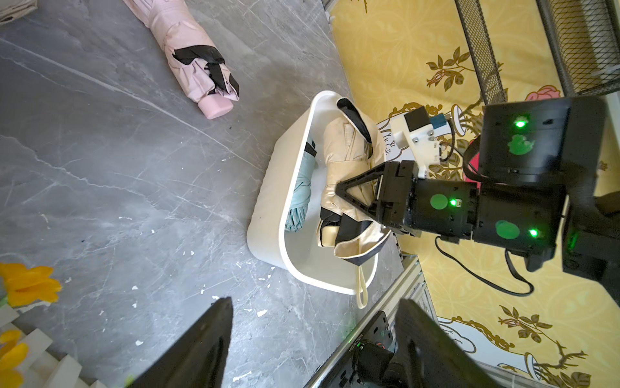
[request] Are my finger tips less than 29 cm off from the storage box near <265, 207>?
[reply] yes
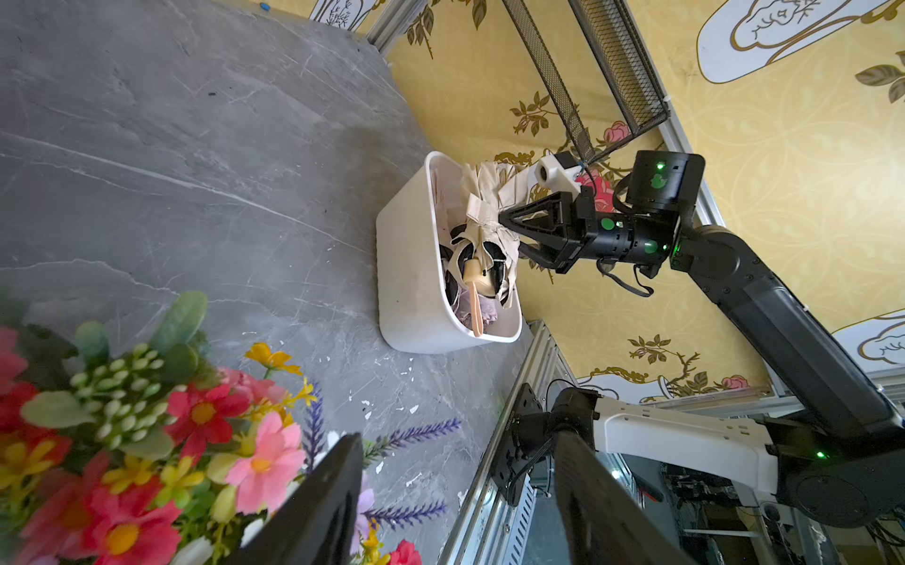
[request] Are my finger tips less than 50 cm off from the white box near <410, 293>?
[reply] yes
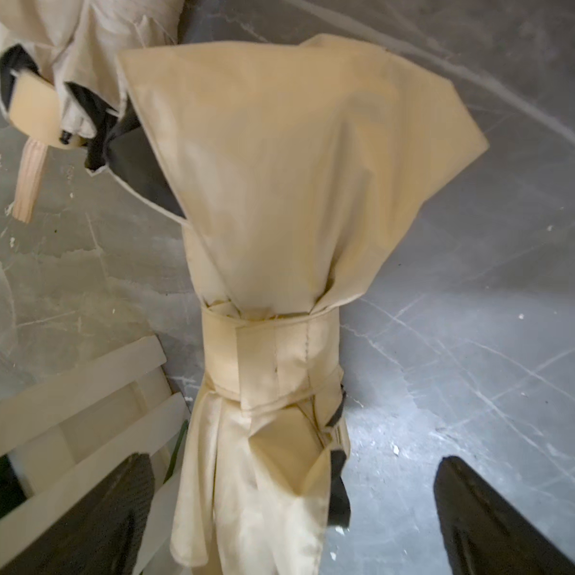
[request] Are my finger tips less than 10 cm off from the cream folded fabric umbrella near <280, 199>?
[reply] yes
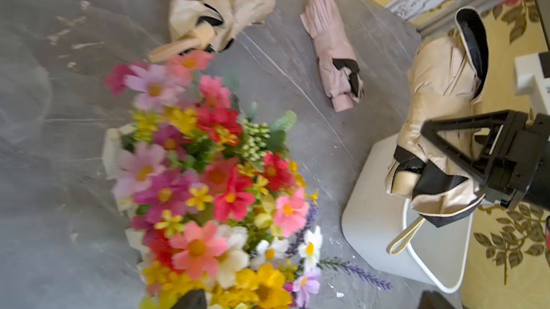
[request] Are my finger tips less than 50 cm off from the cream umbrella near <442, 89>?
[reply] yes
